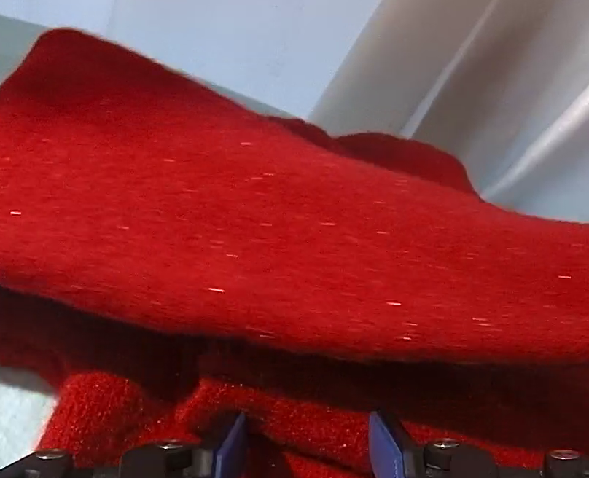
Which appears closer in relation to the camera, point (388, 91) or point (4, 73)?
point (4, 73)

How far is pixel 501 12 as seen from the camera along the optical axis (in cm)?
32.8

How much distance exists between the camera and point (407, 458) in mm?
97

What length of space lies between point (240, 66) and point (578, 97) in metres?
0.249

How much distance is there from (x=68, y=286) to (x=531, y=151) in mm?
372

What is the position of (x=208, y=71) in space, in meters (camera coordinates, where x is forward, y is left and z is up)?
(0.390, 0.063, 0.124)

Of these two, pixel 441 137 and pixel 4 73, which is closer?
pixel 4 73

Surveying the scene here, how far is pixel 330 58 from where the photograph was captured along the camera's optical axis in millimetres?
372

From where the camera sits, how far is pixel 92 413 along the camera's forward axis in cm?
13.0

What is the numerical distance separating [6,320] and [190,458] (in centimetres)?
8.7

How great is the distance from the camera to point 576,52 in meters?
0.340

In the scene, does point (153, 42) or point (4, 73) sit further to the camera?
point (153, 42)

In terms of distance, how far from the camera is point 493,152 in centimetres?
40.4

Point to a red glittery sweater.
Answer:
[523,428]

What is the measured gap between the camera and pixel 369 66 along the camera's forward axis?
1.213ft

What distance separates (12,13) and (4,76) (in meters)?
0.136

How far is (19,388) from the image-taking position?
16.3 centimetres

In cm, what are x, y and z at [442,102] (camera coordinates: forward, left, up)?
(38.4, -10.7, 10.1)
